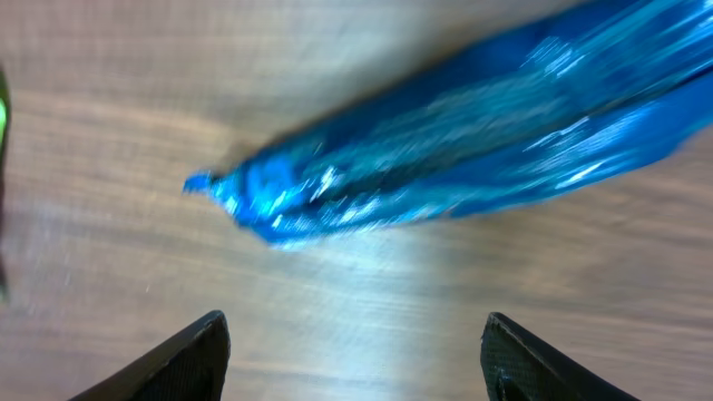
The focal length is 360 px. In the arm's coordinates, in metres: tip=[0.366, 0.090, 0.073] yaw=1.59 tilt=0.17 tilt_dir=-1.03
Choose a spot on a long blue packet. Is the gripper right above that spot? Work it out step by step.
Long blue packet: pixel (568, 100)
Where the gripper would land: (379, 189)
Gap right in the image ~ 0.069 m
Gap up in the image ~ 0.043 m
Image right, in the arm's axes = (cos(yaw), sin(yaw)) = (cos(1.59), sin(1.59)) = (-0.019, 1.000)
Image up, in the arm's axes = (-sin(yaw), cos(yaw)) = (-1.000, -0.019)
Move = gap right * image right + gap up * image up = 0.069 * (-0.019, 1.000) + 0.043 * (-1.000, -0.019) = (-0.044, 0.068) m
Goal = tip + move = (0.366, 0.090) + (-0.044, 0.068) = (0.322, 0.158) m
Length of the move = sqrt((-0.044)**2 + 0.068**2) = 0.081 m
Lined up (within 0.02 m)? 0.081 >= 0.02, so no
